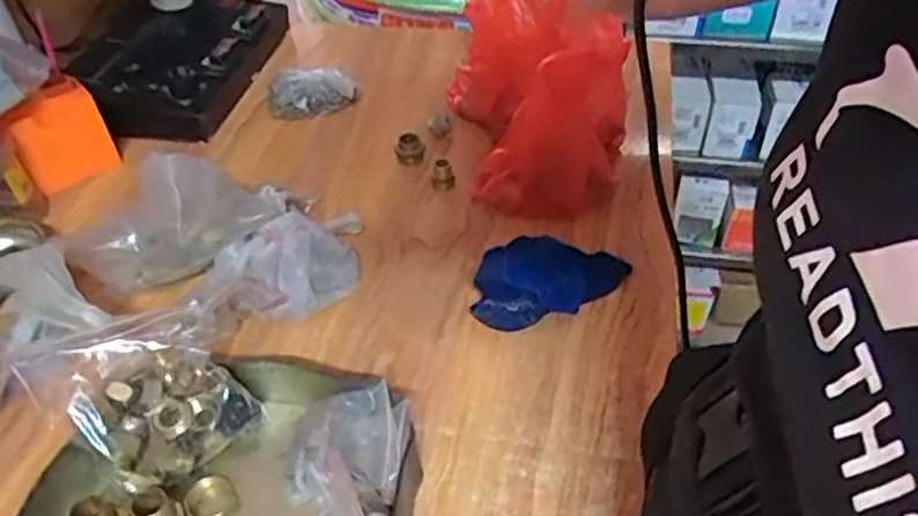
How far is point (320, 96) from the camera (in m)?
0.916
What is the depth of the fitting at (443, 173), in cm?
79.6
